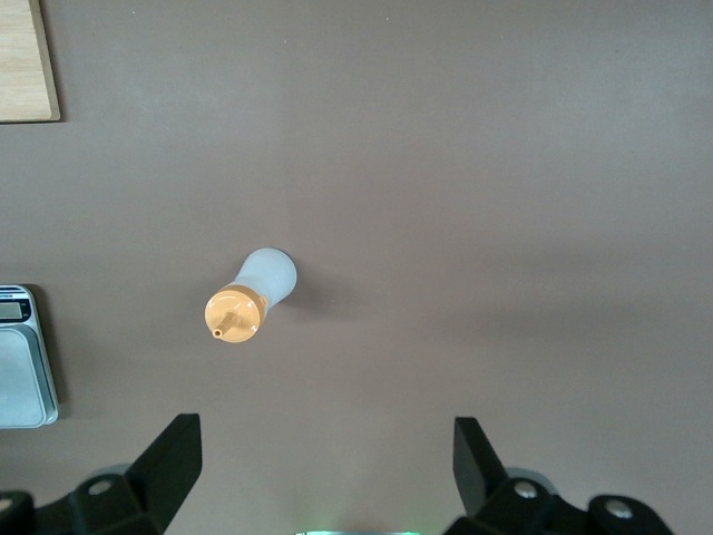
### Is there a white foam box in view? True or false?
False.

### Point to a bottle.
(251,294)

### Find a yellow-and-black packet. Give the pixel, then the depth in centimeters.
I don't see any yellow-and-black packet in this image.

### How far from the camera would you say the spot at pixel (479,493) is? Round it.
12 centimetres.

